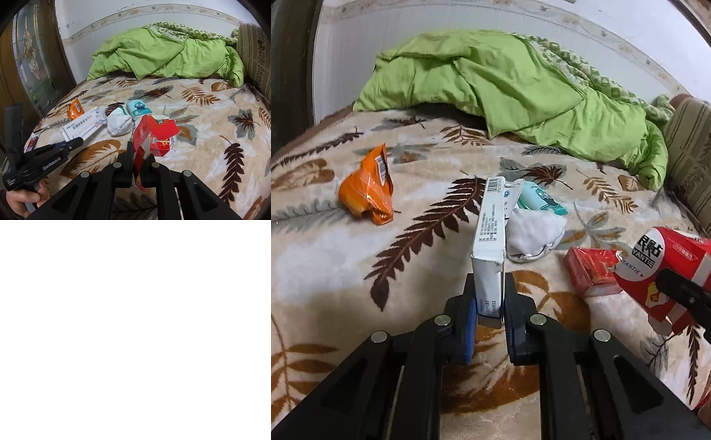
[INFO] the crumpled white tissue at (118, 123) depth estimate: 22.8cm
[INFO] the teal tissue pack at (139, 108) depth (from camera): 28.7cm
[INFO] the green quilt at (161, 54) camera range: 45.4cm
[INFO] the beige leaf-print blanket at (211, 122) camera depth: 21.6cm
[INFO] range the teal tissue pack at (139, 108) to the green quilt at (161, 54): 36.6cm
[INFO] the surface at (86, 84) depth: 66.8cm
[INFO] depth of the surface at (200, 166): 14.3cm
